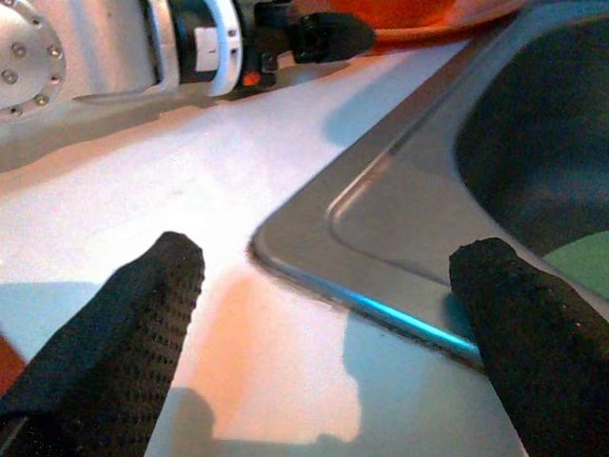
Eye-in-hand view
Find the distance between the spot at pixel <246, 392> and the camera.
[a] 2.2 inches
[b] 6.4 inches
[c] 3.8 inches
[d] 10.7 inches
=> c
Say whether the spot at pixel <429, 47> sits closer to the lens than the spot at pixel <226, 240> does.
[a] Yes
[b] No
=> b
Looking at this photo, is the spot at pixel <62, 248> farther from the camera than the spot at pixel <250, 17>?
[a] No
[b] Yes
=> a
